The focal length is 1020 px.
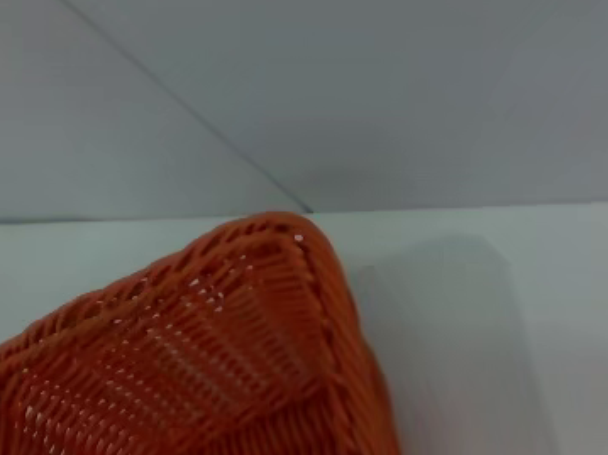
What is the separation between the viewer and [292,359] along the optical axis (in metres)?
0.45

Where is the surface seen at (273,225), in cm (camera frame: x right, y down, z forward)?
(-1.2, -0.1, 38.6)

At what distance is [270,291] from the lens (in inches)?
16.26

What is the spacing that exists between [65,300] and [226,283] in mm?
199

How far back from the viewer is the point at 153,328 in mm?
440

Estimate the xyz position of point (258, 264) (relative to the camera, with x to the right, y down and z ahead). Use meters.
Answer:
(-0.018, 0.015, 0.401)

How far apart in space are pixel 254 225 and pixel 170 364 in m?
0.10

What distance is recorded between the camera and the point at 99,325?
0.44 m

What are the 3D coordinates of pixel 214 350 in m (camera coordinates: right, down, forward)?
(-0.040, 0.055, 0.450)

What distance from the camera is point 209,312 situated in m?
0.43

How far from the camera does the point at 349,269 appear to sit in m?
0.49

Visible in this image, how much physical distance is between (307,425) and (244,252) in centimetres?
9.1

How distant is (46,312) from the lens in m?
0.59

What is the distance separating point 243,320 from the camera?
0.43 m

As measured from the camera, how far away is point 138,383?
0.47 meters
